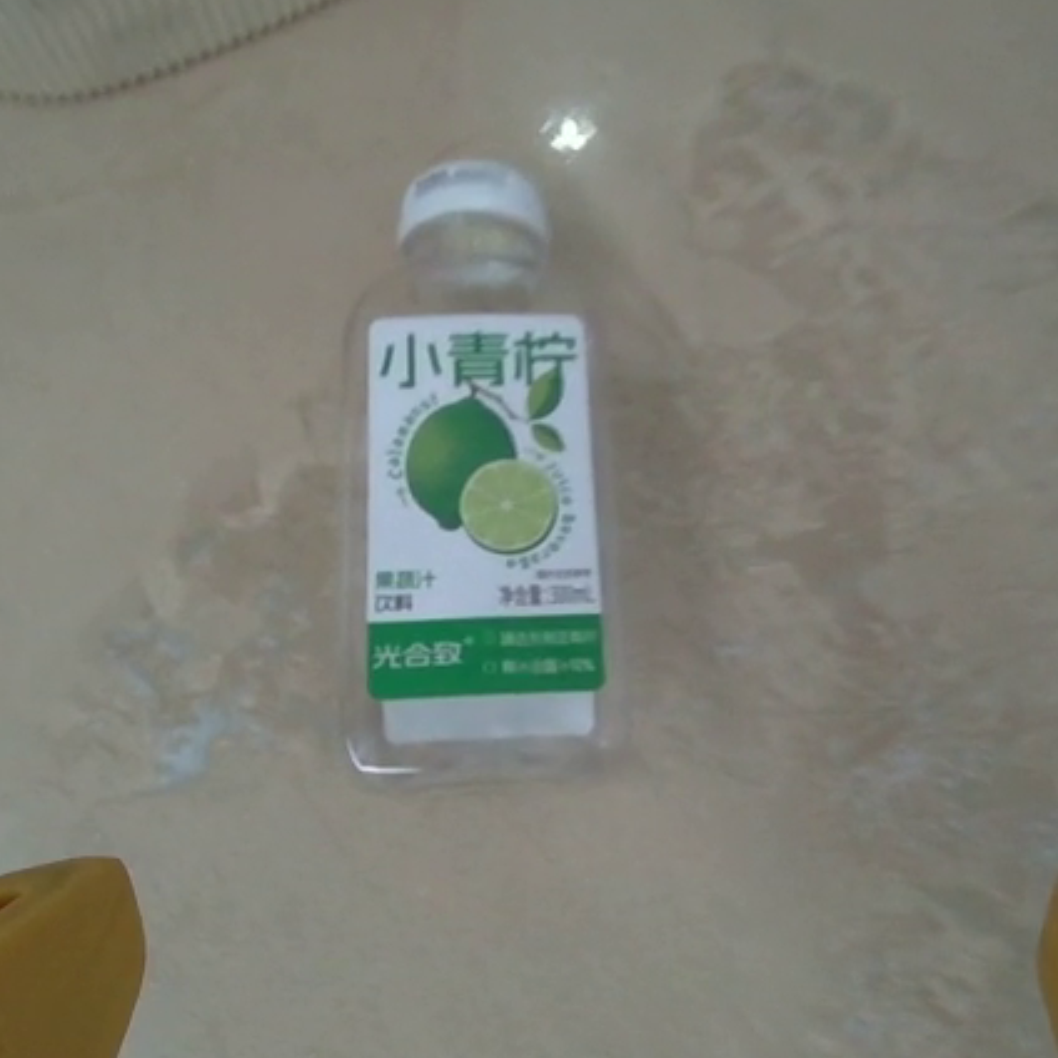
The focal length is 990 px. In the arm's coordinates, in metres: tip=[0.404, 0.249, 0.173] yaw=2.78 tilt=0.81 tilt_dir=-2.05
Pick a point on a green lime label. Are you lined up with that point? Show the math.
Green lime label: pixel (480, 550)
Spot straight below the gripper: (519, 897)
Offset right in the picture ≈ -0.012 m
Offset up in the picture ≈ 0.075 m
Picture right, in the arm's axes = (cos(yaw), sin(yaw)) = (cos(2.78), sin(2.78)) = (-0.935, 0.354)
Picture up, in the arm's axes = (-sin(yaw), cos(yaw)) = (-0.354, -0.935)
Move = offset right × picture right + offset up × picture up = -0.012 × (-0.935, 0.354) + 0.075 × (-0.354, -0.935) = (-0.015, -0.074) m
Target = tip + move = (0.404, 0.249) + (-0.015, -0.074) = (0.389, 0.175) m
Distance to move = √((-0.015)² + (-0.074)²) = 0.076 m
Lined up (within 0.02 m)? 0.076 ≥ 0.02, so no
